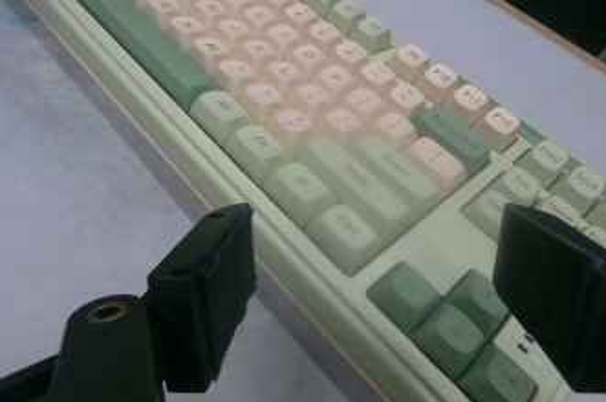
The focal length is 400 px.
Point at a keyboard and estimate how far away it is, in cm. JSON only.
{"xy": [308, 116], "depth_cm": 16.8}
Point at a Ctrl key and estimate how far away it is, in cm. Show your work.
Pixel: (339, 232)
Opposite edges: (322, 214), (368, 261)
Apparent size = √((368 - 322)² + (261 - 214)²) = 66 px
Real size ≈ 2.2 cm
Distance from the camera = focal length · real size / apparent size = 400 · 2.2 / 66 = 13.3 cm
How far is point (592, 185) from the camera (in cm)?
17.2
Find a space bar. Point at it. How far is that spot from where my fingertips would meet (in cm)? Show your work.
Where the fingertips would meet: at (374, 242), depth ≈ 11.2 cm
Space bar: at (183, 79), depth ≈ 15.9 cm
Forward = object depth - fingertip depth = 15.9 - 11.2 = 4.7 cm
Right of the fingertips ≈ -7.3 cm
Down from the fingertips ≈ -6.3 cm
Distance = √(forward² + right² + down²) = √(4.7² + (-7.3)² + (-6.3)²) = 10.7 cm
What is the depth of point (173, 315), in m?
0.067
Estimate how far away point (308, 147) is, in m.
0.151
